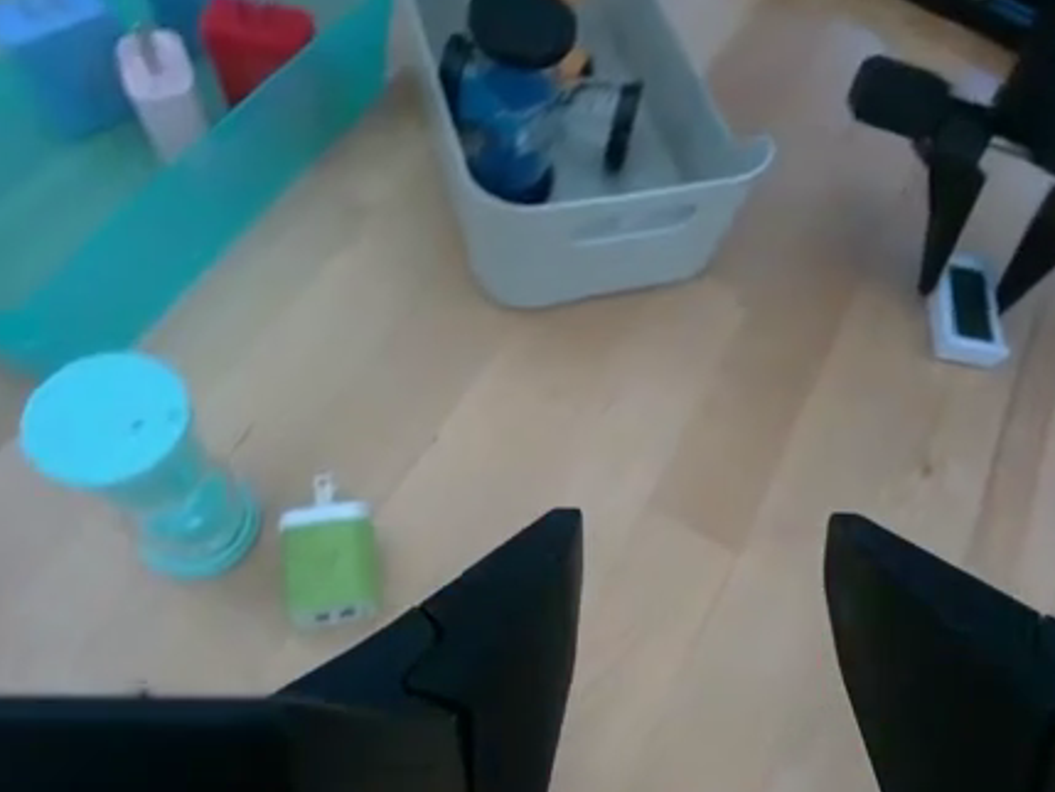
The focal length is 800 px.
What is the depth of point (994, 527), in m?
0.373
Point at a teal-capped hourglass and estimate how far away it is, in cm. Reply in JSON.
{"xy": [143, 458], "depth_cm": 22.6}
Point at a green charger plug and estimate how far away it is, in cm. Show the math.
Pixel: (325, 559)
Edge pixels: (280, 554), (376, 544)
Apparent size = √((376 − 280)² + (554 − 544)²) = 97 px
True size ≈ 3.3 cm
Depth = focal length × true size ÷ apparent size = 800 × 3.3 ÷ 97 = 27.2 cm
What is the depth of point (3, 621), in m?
0.287
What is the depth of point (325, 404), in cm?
34.6
